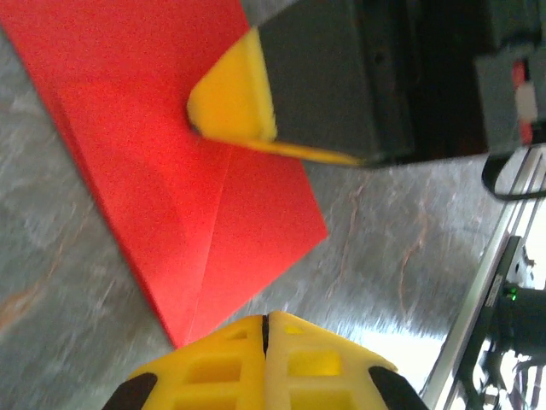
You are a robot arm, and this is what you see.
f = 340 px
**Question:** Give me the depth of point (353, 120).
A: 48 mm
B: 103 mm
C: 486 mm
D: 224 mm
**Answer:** B

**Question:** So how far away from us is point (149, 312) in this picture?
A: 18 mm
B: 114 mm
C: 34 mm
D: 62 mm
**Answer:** B

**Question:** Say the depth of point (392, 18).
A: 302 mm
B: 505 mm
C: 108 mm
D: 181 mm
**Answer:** C

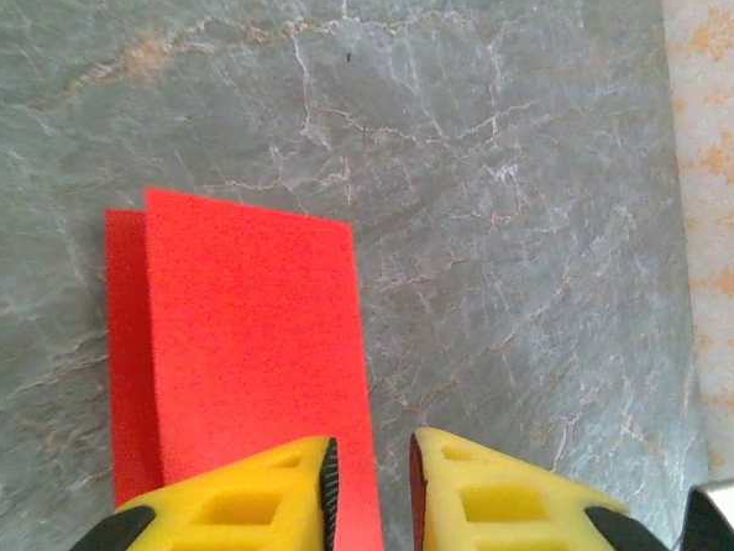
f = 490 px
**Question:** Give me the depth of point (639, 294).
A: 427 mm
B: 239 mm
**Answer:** A

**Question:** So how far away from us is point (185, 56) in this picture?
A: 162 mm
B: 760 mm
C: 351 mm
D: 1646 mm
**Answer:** A

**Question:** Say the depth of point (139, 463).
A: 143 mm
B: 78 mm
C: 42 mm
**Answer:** A

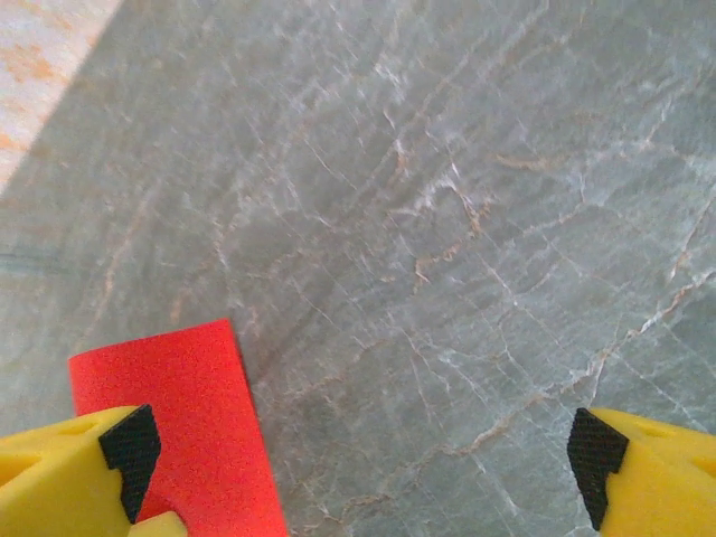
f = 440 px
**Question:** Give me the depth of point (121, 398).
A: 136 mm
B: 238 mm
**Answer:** B

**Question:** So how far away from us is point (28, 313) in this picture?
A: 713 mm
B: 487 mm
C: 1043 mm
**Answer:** B

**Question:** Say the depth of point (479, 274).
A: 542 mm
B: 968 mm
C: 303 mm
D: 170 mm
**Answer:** D

